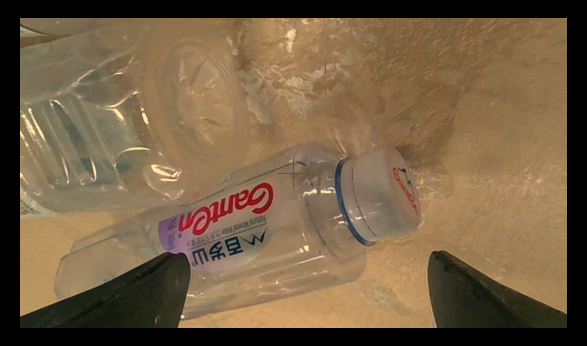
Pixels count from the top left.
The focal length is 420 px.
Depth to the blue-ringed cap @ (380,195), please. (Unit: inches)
That's 5.2 inches.
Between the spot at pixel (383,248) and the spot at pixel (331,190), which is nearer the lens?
The closer one is the spot at pixel (331,190).
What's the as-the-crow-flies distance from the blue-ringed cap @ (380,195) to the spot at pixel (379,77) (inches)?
~2.1 inches
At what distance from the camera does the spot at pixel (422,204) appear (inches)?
Maybe 7.1 inches.
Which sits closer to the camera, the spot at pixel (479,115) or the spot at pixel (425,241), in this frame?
The spot at pixel (479,115) is closest.
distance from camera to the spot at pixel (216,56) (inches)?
Looks like 6.8 inches.
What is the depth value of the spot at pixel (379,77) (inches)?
It's 6.4 inches away.
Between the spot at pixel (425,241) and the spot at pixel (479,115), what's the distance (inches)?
About 2.5 inches, straight-line.
